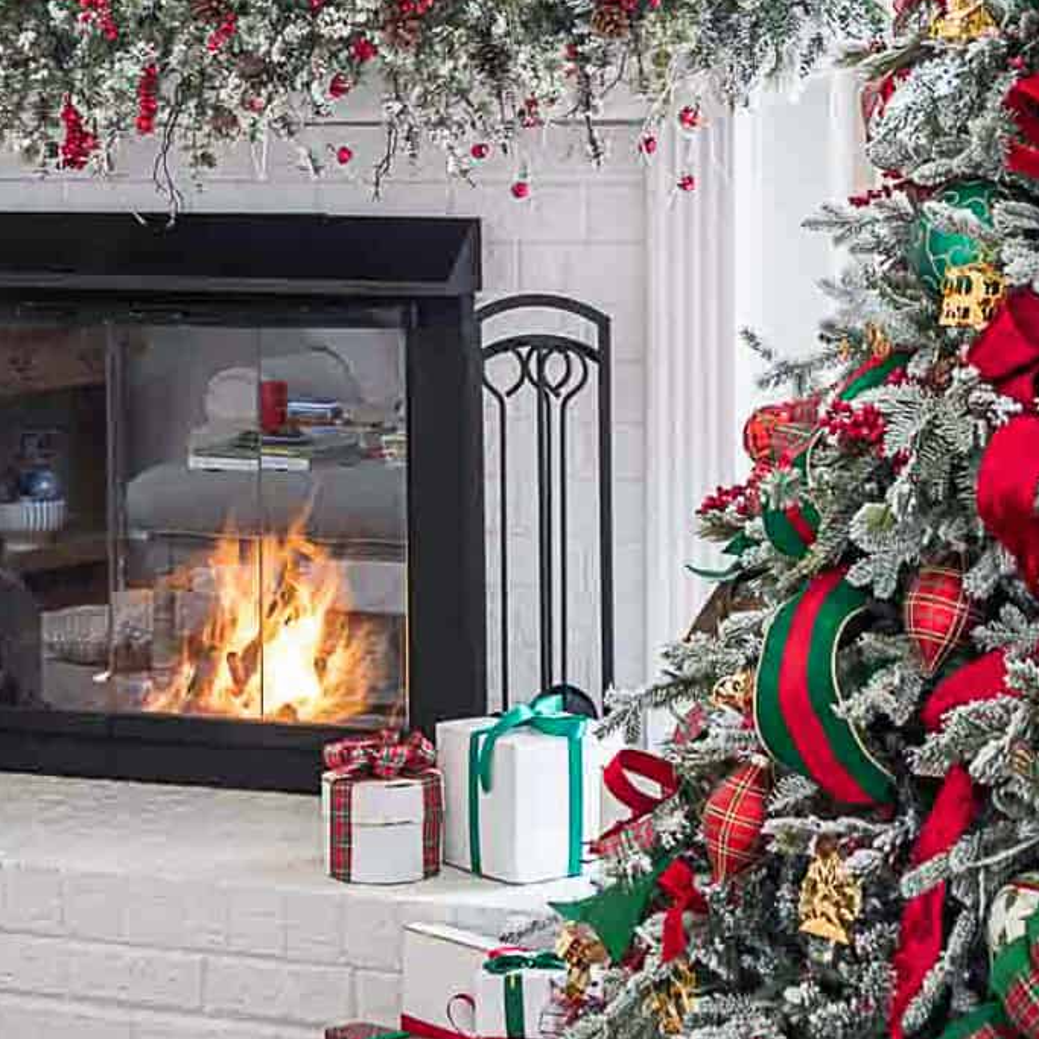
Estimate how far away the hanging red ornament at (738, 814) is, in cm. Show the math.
Opposite edges: (738, 766), (731, 875)
Physical span ≈ 8.0 cm
Span in pixels = √((738 − 731)² + (875 − 766)²) = 109 px
Focal length ≈ 2600 px
Depth = focal length × physical span ÷ span in pixels = 2600 × 8.0 ÷ 109 = 190.8 cm
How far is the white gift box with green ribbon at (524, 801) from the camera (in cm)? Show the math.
Opposite edges: (538, 697), (538, 885)
Physical span ≈ 24.5 cm
Span in pixels = 885 − 697 = 188 px
Depth = focal length × physical span ÷ span in pixels = 2600 × 24.5 ÷ 188 = 338.8 cm
